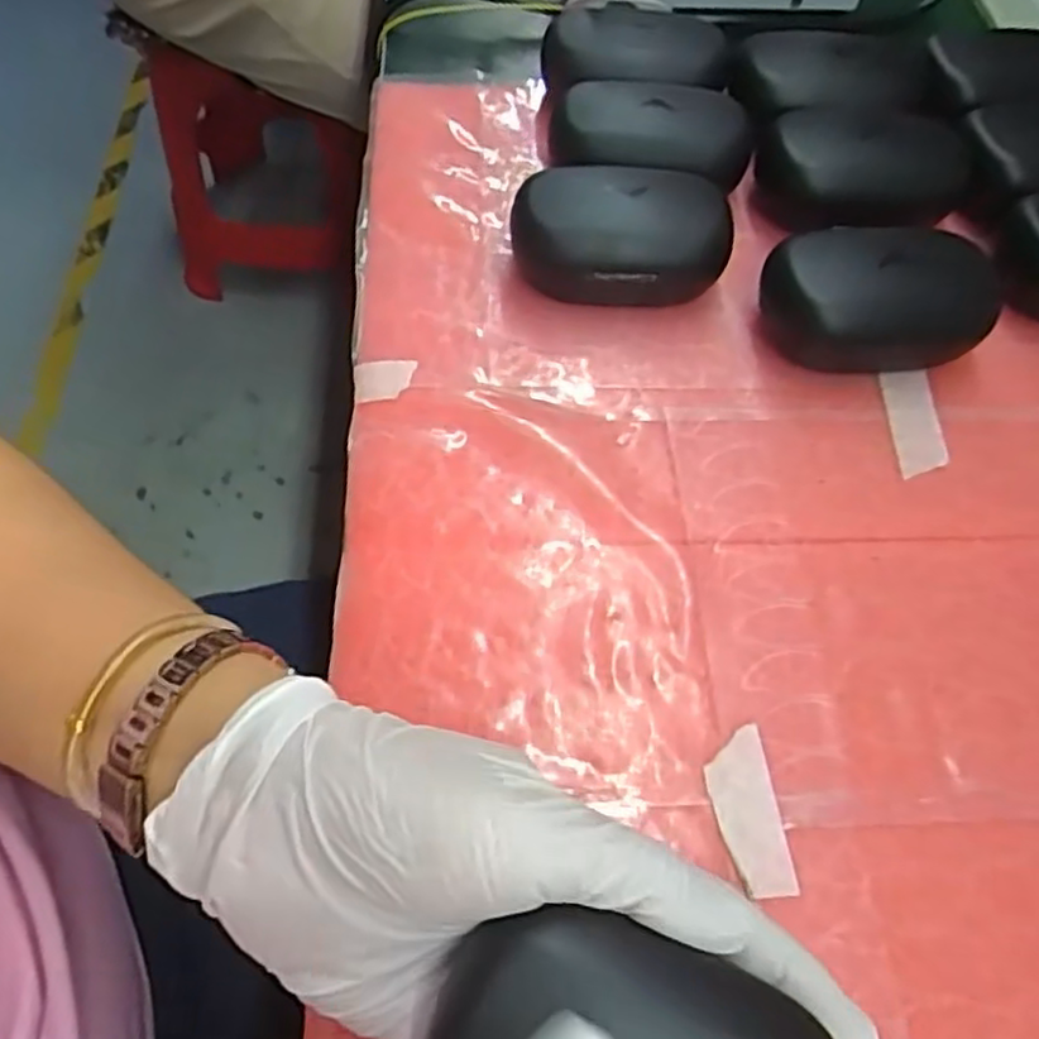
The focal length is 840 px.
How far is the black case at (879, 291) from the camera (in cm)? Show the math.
Opposite edges: (758, 303), (1001, 297)
Real size ≈ 9.5 cm
Apparent size = √((1001 − 758)² + (303 − 297)²) = 243 px
Distance = focal length × real size / apparent size = 840 × 9.5 / 243 = 32.8 cm
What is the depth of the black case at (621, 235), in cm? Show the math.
Opposite edges: (510, 233), (732, 233)
Real size ≈ 9.0 cm
Apparent size = 732 − 510 = 222 px
Distance = focal length × real size / apparent size = 840 × 9.0 / 222 = 34.1 cm
